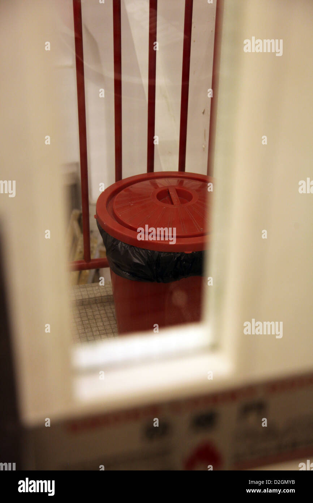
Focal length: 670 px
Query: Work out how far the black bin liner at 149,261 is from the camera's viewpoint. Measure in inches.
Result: Around 94.1in.
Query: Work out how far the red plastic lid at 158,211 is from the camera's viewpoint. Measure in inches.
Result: Around 99.2in.
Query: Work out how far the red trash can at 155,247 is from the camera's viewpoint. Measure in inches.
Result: Around 93.7in.
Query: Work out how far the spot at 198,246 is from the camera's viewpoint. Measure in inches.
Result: Around 93.4in.
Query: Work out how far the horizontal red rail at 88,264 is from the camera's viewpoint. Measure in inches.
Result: Around 117.5in.
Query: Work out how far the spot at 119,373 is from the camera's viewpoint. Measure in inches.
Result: Around 65.5in.
